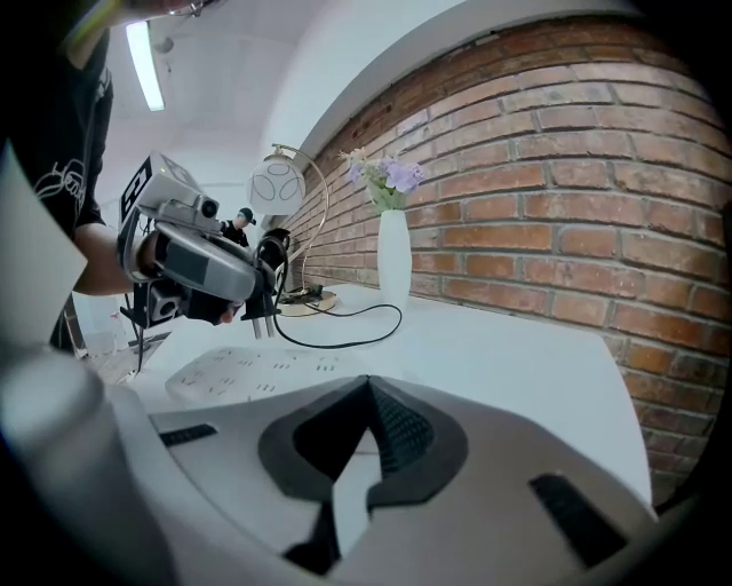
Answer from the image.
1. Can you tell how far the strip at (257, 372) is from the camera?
17.9 cm
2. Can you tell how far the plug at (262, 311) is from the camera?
11.5 cm
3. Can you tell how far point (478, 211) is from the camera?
30.7 cm
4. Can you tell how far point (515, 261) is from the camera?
26.9 cm
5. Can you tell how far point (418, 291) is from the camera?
47.4 cm
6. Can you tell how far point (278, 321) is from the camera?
35.3 cm
